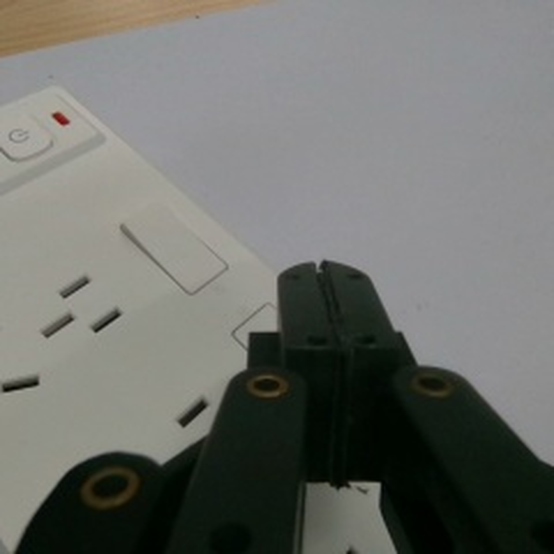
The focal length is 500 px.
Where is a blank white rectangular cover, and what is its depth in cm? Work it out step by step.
Location: (174, 248)
Edges: (156, 265), (189, 229)
Size in pixels = sqrt((189 - 156)^2 + (265 - 229)^2) = 49 px
True size: about 1.4 cm
Distance = focal length * true size / size in pixels = 500 * 1.4 / 49 = 14.3 cm
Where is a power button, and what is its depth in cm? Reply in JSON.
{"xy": [19, 141], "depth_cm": 14.6}
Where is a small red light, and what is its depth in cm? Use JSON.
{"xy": [61, 116], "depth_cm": 15.5}
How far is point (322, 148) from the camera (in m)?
0.204
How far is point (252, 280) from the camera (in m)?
0.134
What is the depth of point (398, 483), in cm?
7.1
